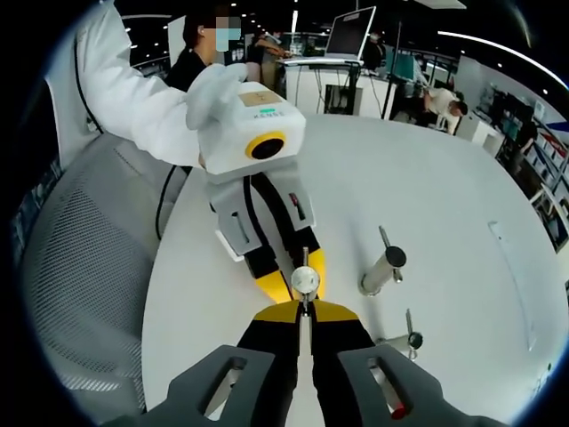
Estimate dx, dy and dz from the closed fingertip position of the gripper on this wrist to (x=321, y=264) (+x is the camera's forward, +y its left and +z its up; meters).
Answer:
(0.031, -0.018, 0.022)

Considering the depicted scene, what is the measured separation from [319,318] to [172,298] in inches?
6.55

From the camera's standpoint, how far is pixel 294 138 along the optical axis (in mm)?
115

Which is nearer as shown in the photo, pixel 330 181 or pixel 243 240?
pixel 243 240

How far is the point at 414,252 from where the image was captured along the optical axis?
19.8cm

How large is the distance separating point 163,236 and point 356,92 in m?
2.113

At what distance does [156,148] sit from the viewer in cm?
15.7

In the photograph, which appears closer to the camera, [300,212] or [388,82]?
[300,212]

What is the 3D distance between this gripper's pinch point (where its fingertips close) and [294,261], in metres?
0.040

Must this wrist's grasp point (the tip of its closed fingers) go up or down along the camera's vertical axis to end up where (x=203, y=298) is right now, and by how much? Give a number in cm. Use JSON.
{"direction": "down", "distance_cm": 2.0}

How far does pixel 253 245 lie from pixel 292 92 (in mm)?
1970

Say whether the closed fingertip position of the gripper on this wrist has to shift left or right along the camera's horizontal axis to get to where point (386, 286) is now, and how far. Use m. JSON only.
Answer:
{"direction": "right", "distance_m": 0.091}

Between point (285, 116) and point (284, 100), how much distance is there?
15mm

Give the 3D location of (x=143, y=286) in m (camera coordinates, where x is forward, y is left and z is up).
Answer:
(0.184, 0.212, -0.096)

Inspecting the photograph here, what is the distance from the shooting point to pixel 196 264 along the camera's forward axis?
18.7cm

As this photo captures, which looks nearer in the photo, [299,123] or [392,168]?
[299,123]

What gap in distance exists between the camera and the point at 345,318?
81mm

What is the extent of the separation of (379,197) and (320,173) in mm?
99

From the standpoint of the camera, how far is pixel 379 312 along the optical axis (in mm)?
155

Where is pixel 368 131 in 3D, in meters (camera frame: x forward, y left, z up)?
(0.422, -0.185, 0.221)

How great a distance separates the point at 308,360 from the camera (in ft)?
0.419

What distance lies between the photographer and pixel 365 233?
21.8 centimetres

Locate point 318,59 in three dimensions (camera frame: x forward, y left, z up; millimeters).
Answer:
(425, -69, 488)

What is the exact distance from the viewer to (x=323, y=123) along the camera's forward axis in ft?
1.434

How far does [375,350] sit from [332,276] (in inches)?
5.20

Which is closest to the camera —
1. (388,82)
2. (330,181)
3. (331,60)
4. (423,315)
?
(423,315)

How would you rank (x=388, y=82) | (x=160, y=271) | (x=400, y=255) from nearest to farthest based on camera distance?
(x=400, y=255) → (x=160, y=271) → (x=388, y=82)
